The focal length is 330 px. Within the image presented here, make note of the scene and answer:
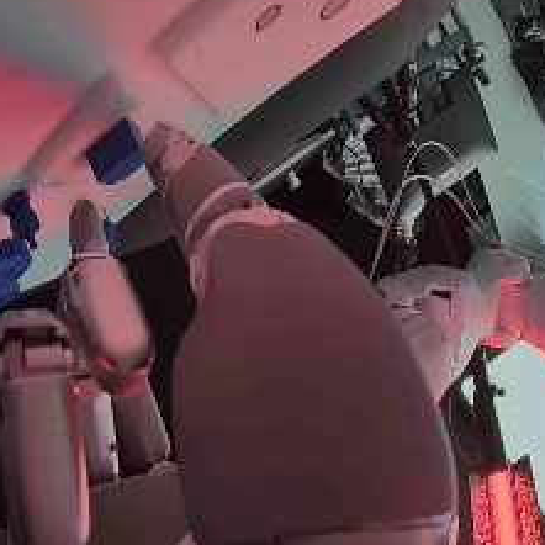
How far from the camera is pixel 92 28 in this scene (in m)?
0.075

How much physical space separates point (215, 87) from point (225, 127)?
0.100 meters

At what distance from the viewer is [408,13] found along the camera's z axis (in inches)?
11.70

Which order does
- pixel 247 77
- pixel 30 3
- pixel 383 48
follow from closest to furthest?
pixel 30 3
pixel 247 77
pixel 383 48

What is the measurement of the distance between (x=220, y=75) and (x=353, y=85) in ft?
1.257

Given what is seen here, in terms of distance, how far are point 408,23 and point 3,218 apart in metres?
0.406

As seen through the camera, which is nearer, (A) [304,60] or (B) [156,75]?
(B) [156,75]

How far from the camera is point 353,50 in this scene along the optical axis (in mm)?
297

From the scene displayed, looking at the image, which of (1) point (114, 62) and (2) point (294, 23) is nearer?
(1) point (114, 62)

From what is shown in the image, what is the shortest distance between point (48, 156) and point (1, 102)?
37mm

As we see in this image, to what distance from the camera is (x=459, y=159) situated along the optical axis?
4.345 feet

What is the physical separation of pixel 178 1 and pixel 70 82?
0.042 meters

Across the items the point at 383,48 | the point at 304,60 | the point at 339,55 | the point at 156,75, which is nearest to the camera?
the point at 156,75

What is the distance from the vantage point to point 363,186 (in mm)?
1748

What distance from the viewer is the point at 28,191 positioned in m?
0.120

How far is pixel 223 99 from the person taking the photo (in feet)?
0.561

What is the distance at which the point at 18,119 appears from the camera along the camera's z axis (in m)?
0.080

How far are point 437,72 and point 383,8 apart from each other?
1349 millimetres

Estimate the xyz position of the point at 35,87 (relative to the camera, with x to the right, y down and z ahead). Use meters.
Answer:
(-0.068, -0.046, 0.075)

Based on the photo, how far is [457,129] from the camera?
130.4 cm

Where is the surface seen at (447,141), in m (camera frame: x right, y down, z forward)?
(0.764, -0.430, 1.323)

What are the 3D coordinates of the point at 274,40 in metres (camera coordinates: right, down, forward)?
(0.005, -0.089, 0.148)

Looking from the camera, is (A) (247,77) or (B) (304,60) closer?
(A) (247,77)
